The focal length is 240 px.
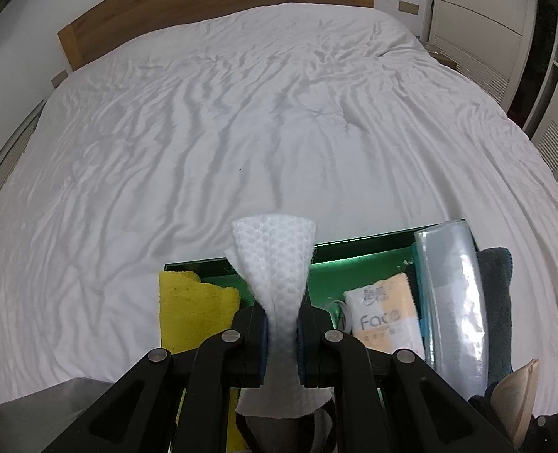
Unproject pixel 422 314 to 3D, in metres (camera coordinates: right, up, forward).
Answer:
(0.107, -0.065, 0.145)

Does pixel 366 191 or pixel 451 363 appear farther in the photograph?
pixel 366 191

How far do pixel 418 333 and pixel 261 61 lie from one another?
64.6 cm

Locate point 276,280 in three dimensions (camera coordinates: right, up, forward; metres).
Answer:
(-0.001, -0.025, 0.105)

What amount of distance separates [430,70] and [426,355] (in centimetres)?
70.4

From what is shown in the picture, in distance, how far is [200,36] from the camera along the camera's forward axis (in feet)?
2.258

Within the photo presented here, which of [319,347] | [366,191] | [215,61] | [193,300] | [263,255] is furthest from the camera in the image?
[215,61]

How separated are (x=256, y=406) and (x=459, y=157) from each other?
38.4cm

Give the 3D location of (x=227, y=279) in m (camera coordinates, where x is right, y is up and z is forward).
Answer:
(-0.046, -0.047, 0.206)

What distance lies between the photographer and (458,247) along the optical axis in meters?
0.146

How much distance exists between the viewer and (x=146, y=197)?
26.0cm

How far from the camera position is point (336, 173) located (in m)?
0.260

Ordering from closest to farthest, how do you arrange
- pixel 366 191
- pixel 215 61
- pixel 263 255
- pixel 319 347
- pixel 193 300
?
pixel 319 347 → pixel 263 255 → pixel 193 300 → pixel 366 191 → pixel 215 61

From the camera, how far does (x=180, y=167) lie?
284 mm

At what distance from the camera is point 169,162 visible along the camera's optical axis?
11.56 inches

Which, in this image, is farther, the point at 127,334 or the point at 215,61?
the point at 215,61

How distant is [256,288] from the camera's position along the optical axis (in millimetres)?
105

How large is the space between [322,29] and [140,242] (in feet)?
2.874

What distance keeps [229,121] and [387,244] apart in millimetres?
283

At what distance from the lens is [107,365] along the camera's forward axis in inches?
6.37

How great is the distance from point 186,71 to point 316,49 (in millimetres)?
382

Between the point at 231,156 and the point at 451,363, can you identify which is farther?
the point at 231,156

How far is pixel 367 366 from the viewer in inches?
2.38
